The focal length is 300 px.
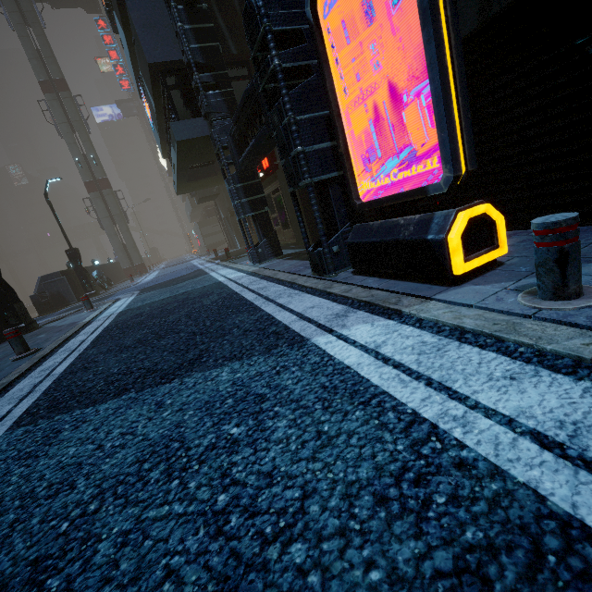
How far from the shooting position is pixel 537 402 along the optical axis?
1.33m

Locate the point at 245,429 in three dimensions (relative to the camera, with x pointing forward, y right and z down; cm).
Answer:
(174, -30, 79)

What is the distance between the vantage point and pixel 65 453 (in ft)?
6.77

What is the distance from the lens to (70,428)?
2.40m

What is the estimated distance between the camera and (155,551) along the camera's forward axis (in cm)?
118

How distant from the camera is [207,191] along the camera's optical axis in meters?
20.2

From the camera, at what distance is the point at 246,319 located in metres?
3.91

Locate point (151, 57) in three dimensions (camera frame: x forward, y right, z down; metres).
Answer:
(8.03, -3.93, -6.46)

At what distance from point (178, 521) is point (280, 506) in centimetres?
47

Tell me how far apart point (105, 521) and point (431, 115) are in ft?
19.0

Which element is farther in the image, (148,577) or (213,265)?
(213,265)

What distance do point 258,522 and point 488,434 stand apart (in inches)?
39.9

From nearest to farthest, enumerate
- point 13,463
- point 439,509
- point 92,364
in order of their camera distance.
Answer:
point 439,509 → point 13,463 → point 92,364

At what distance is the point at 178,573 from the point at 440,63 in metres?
3.53

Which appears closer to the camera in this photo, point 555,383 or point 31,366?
point 555,383

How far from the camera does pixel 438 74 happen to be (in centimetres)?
238

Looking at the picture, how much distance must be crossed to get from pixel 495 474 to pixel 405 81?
548 centimetres

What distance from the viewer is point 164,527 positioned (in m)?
1.27

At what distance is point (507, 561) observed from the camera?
0.84m

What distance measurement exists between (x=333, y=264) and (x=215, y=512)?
376 cm

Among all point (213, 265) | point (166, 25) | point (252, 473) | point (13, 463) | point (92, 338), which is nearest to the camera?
point (252, 473)

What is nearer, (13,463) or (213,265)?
(13,463)

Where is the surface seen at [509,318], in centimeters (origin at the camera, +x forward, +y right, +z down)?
(202, 145, 15)
